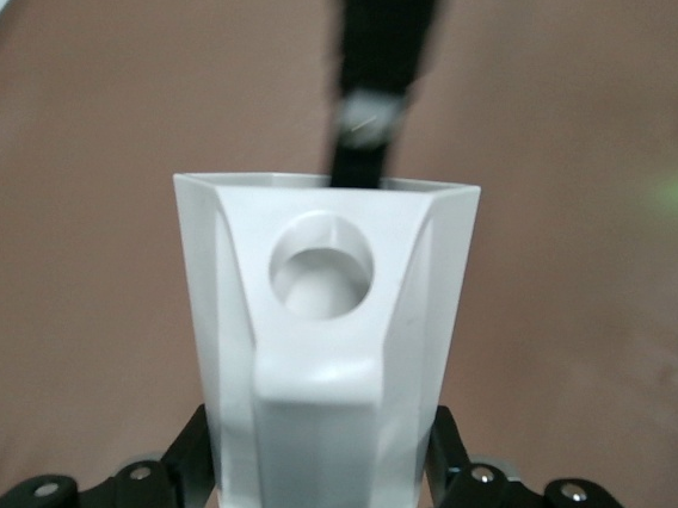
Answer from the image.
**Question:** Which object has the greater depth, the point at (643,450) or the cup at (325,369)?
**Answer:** point at (643,450)

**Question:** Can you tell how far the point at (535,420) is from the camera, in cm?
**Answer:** 61.2

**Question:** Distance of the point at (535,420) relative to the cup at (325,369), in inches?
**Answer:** 23.9

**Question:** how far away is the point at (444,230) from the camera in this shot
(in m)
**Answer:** 0.117

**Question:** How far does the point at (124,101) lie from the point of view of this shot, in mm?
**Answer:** 617

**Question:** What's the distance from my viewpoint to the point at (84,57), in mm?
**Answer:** 620

